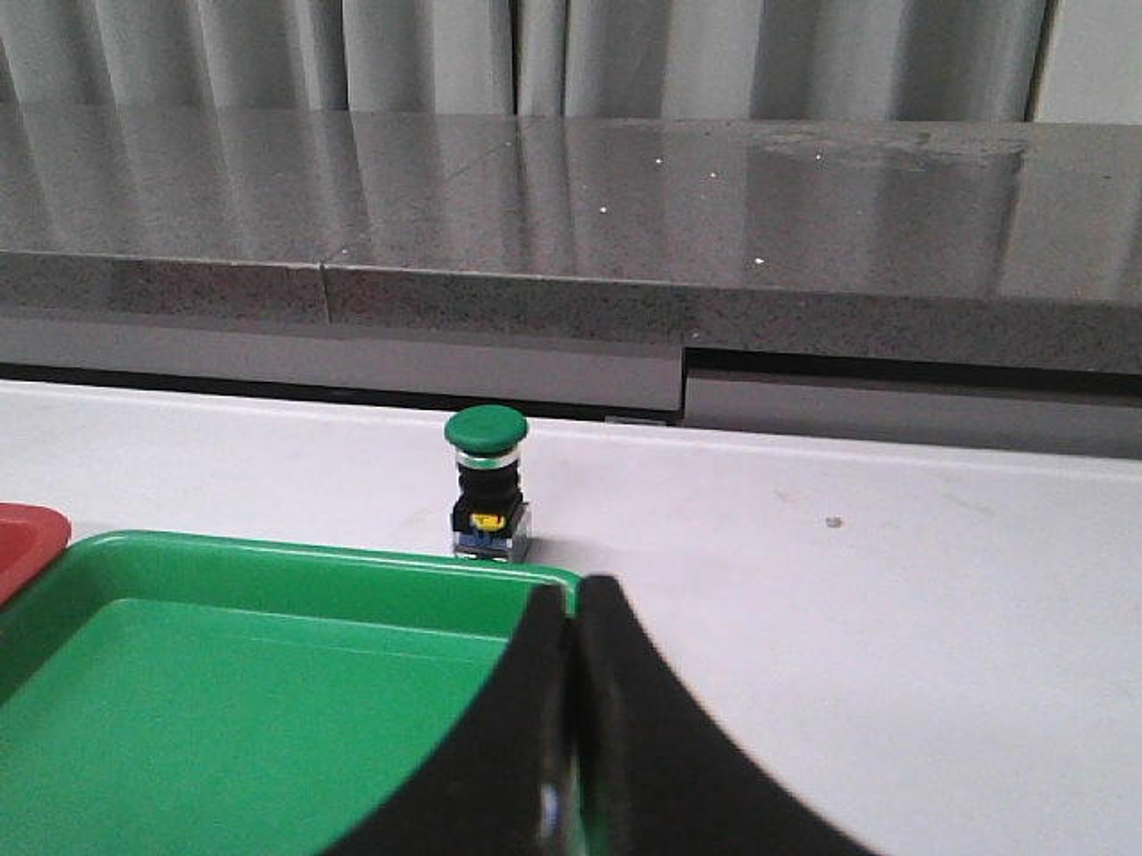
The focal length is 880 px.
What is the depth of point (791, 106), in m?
0.995
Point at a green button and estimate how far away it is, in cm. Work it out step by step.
Position in the image: (486, 428)
Edge pixels: (445, 430), (527, 430)
Apparent size = 527 - 445 = 82 px
True size ≈ 3.7 cm
Distance from the camera = focal length * true size / apparent size = 880 * 3.7 / 82 = 39.7 cm
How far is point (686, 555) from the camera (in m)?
0.437
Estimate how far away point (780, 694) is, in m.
0.354
